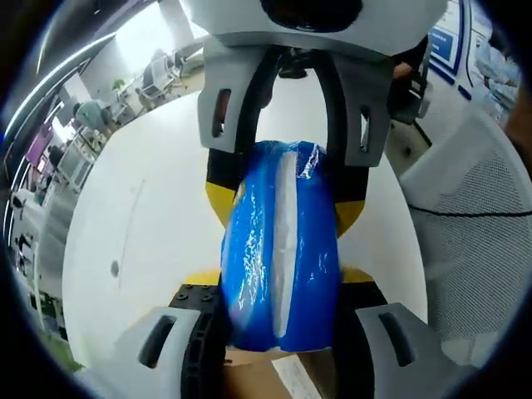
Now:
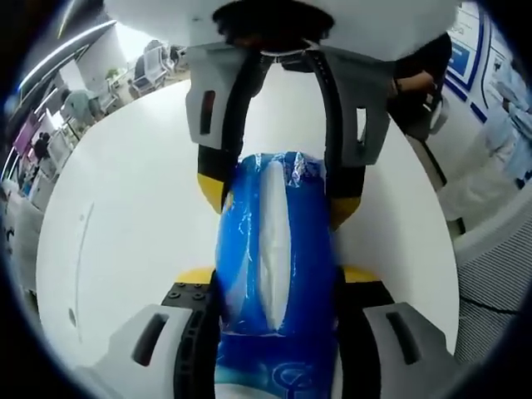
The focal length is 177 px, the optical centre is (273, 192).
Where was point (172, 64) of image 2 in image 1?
[177, 71]
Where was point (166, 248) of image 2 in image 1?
hidden
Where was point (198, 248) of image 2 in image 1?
hidden
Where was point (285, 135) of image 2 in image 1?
[280, 123]
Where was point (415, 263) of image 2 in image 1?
hidden
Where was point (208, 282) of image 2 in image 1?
on the gripper
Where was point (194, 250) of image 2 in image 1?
hidden
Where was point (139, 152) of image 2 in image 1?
[182, 141]
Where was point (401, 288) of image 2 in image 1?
hidden
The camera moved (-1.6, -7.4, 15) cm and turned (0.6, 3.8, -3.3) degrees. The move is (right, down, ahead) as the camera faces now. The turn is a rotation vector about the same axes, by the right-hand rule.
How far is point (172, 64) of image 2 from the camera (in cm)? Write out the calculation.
Same point in image 1: (177, 71)
Lens distortion: too large to triangulate
Depth by eye ≈ 224.8 cm
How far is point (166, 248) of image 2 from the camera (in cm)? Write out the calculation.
Same point in image 1: hidden, so can't triangulate
Depth by eye ≈ 15.5 cm
